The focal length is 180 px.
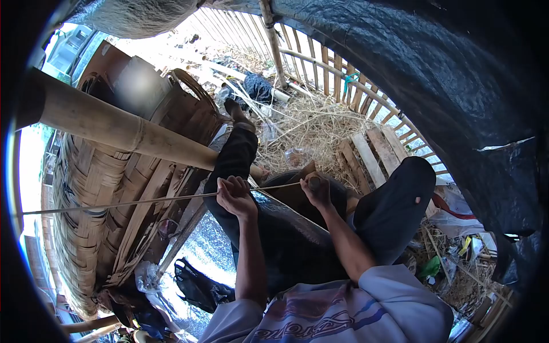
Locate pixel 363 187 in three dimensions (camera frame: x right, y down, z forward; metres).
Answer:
(0.436, 0.102, 0.852)

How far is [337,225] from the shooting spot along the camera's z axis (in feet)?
1.46

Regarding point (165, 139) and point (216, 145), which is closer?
point (165, 139)

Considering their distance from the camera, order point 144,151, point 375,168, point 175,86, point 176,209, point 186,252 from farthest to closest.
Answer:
1. point 375,168
2. point 176,209
3. point 186,252
4. point 175,86
5. point 144,151

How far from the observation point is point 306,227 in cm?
59.3

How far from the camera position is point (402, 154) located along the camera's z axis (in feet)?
2.73

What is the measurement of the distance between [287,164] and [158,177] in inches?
31.09

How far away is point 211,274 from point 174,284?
252 mm

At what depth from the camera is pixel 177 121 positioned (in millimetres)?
490

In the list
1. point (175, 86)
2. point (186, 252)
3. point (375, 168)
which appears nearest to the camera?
point (175, 86)

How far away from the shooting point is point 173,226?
71.2cm

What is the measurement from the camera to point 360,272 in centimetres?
32.8

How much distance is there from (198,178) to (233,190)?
0.42 meters

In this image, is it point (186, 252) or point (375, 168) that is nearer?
point (186, 252)

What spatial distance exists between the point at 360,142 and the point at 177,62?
8.277 ft

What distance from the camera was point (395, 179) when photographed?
0.37m

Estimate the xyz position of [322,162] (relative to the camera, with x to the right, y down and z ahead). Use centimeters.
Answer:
(25.5, -3.8, 106.9)

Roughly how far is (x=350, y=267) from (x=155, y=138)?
56.8 centimetres

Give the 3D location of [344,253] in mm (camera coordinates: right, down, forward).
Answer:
(161, 214, 386)

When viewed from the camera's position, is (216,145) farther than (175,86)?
Yes

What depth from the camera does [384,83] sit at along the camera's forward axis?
55.7cm

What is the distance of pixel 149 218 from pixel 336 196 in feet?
2.70

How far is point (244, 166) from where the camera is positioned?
587 mm
